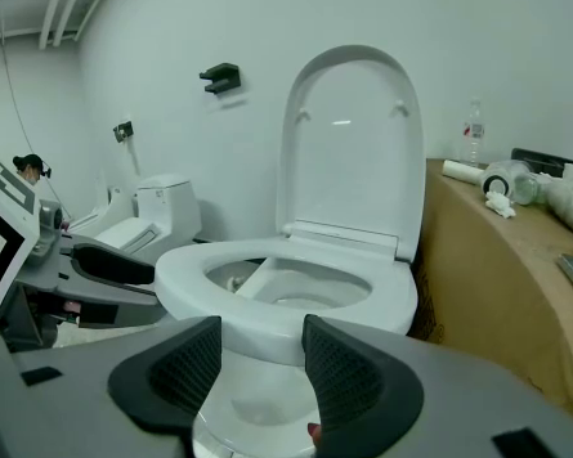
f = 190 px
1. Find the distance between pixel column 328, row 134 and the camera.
19.1 inches.
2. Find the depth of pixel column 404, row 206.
17.3 inches.
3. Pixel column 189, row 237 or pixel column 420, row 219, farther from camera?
Pixel column 189, row 237.
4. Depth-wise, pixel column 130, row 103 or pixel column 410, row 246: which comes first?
Pixel column 410, row 246.
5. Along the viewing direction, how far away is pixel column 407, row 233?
17.2 inches.
